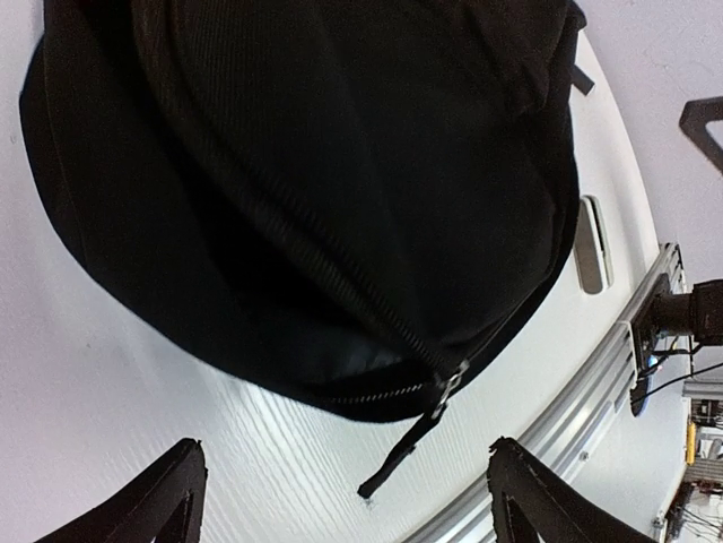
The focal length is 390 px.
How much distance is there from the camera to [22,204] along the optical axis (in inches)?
5.69

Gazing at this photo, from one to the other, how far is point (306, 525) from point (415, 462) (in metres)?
0.09

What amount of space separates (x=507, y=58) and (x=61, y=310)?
28.3 centimetres

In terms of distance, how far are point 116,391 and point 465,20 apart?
0.28m

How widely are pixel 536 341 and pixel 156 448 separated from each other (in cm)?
30.7

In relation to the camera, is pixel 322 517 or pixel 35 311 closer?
pixel 35 311

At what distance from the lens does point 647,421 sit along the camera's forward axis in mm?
438

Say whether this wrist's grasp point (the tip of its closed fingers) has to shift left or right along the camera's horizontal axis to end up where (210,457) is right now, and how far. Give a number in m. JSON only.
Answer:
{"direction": "left", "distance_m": 0.076}

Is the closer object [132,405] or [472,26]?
[132,405]

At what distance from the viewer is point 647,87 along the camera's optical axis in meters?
0.48

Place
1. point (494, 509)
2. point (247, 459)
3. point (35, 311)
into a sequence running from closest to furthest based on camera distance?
1. point (494, 509)
2. point (35, 311)
3. point (247, 459)

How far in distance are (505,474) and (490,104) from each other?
187 millimetres

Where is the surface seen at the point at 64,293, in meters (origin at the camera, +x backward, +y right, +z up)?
(-0.154, -0.142, -0.014)

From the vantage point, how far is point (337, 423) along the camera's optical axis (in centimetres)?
21.6

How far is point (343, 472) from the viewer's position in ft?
0.70

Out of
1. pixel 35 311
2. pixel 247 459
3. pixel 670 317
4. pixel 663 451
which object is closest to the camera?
pixel 35 311

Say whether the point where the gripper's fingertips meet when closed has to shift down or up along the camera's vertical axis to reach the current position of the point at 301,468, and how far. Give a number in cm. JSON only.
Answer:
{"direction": "down", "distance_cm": 6.7}

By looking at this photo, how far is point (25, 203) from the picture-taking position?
14.5 centimetres

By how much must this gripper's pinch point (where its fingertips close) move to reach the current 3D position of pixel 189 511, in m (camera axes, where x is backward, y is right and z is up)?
(0.016, -0.042, -0.011)

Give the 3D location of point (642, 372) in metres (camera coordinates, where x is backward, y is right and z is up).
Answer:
(-0.414, 0.402, -0.150)

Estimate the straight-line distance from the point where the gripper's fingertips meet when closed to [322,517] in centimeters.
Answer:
15.3

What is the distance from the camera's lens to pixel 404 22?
174 millimetres

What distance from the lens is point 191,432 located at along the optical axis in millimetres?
176

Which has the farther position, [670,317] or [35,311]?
[670,317]

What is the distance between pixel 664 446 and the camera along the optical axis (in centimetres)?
49.5

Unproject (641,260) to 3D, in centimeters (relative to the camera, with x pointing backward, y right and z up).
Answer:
(-47.6, 44.3, 0.6)

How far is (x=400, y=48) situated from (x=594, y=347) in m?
0.38
